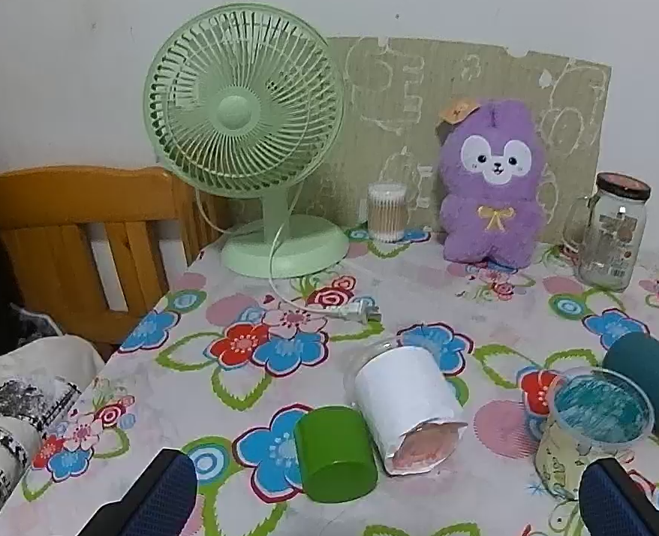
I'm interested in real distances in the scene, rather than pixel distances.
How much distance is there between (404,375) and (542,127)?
0.486 metres

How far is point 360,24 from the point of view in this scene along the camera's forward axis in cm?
60.0

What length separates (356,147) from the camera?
0.685 metres

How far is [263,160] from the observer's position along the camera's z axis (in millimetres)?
496

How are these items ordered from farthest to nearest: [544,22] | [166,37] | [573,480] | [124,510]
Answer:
[166,37] > [544,22] > [573,480] > [124,510]

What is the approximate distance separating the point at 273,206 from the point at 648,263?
1.910 feet

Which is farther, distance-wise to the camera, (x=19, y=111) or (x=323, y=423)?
(x=19, y=111)

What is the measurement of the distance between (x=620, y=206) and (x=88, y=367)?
0.807m

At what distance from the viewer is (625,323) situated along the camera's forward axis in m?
0.467

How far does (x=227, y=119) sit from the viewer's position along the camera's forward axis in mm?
460

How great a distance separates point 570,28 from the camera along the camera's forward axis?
1.750 ft

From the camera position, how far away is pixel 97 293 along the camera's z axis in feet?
2.903

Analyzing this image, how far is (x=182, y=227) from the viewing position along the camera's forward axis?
0.749 metres

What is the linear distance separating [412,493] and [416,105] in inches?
20.83

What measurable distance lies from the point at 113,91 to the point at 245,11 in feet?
1.311

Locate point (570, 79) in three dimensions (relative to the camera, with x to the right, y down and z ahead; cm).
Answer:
(33.7, -28.6, 56.7)

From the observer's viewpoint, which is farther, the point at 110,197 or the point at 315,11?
the point at 110,197

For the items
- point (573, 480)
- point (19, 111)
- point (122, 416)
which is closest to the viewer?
point (573, 480)

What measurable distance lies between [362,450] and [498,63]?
556 mm

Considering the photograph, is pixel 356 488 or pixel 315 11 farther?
pixel 315 11

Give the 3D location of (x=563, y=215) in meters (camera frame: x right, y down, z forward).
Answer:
(0.363, -0.091, 0.658)

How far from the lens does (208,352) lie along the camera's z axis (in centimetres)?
46.3

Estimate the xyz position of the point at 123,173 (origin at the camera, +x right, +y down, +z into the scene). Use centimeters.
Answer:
(-35.4, -16.8, 72.8)
